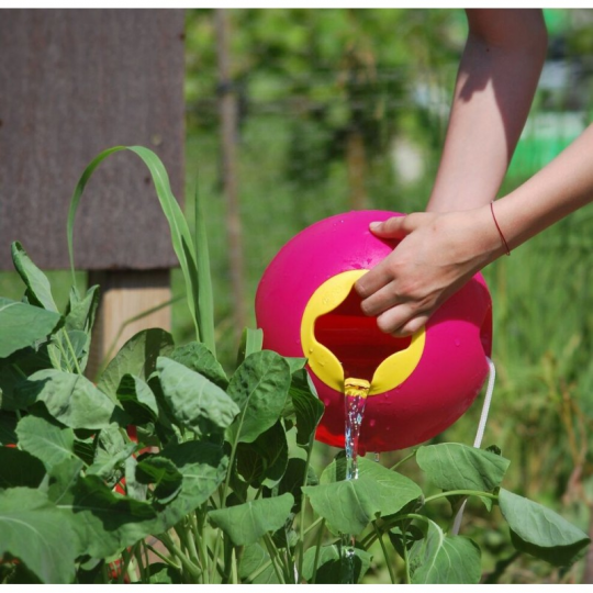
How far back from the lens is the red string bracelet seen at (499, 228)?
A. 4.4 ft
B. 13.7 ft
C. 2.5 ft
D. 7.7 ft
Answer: A
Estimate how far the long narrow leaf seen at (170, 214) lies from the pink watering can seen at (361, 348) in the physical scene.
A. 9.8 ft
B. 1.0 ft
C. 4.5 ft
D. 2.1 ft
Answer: B
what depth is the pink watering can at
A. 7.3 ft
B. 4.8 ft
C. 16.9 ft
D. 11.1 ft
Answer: B
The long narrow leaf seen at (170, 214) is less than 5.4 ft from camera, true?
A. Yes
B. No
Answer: A
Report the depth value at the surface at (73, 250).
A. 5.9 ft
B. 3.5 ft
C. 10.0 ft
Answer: A
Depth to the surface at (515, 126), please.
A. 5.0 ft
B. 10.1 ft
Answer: A
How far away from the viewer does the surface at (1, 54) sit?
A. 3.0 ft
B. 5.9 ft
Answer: B
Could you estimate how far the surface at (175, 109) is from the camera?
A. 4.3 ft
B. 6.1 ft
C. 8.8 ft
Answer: B
